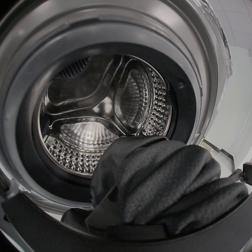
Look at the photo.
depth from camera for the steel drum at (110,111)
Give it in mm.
Depth: 367 millimetres.
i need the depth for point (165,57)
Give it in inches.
2.5 inches or so.
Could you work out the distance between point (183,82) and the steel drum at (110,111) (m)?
Straight line: 0.309 metres.
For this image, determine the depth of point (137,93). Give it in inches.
Point (137,93) sits about 15.8 inches away.
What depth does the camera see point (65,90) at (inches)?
About 10.7 inches from the camera.
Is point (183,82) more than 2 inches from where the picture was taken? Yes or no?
Yes.
